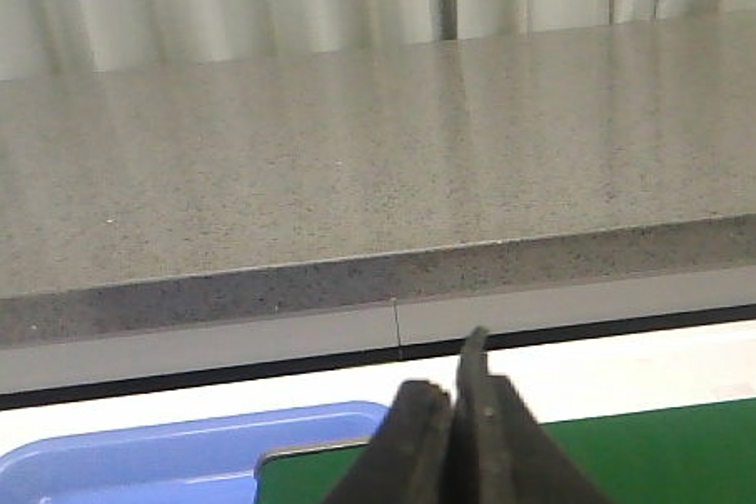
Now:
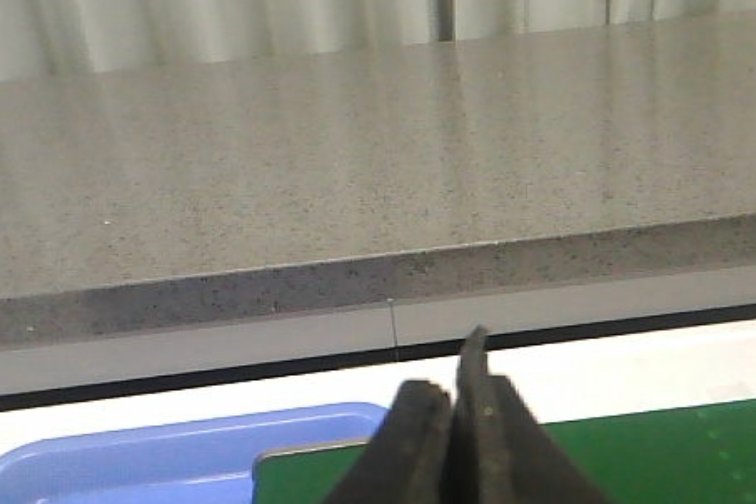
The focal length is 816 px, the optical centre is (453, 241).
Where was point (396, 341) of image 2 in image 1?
[399, 340]
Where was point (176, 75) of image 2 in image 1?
[179, 74]
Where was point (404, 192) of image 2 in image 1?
[408, 191]
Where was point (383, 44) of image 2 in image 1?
[385, 43]
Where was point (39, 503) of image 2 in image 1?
[42, 501]
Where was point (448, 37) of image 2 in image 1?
[451, 36]
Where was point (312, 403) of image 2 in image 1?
[316, 402]
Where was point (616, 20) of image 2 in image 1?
[619, 20]
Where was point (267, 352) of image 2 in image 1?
[271, 351]
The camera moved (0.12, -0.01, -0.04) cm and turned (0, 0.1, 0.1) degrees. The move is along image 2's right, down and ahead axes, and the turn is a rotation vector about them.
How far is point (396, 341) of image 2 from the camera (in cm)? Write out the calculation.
Same point in image 1: (399, 340)
Lens distortion: small
Without the rotation = (399, 340) rotated by (0, -0.1, -0.1) degrees = (398, 340)
Disparity in x = 398 - 396 = 2 px, too small to triangulate
Estimated depth ≈ 63.4 cm
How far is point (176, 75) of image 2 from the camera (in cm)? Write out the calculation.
Same point in image 1: (179, 74)
Lens distortion: small
Without the rotation = (179, 74) rotated by (0, -0.1, -0.1) degrees = (177, 74)
Disparity in x = 177 - 176 = 1 px, too small to triangulate
Estimated depth ≈ 111.6 cm
